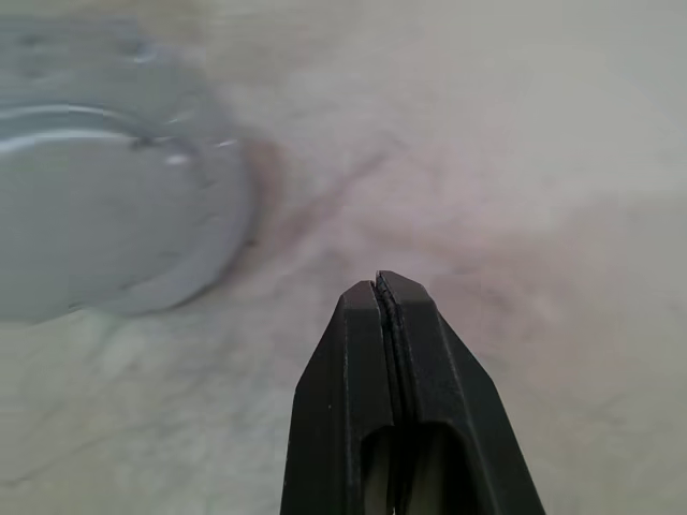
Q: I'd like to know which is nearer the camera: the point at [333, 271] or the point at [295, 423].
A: the point at [295, 423]
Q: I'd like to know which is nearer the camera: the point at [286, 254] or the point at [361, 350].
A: the point at [361, 350]
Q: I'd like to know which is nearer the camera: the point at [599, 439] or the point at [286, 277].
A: the point at [599, 439]
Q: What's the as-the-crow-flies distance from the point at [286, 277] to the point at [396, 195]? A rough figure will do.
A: 2 in
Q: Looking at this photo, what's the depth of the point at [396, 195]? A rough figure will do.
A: 7 in
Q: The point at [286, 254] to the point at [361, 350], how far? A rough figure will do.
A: 4 in
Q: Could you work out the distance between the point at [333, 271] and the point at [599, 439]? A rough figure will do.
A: 4 in
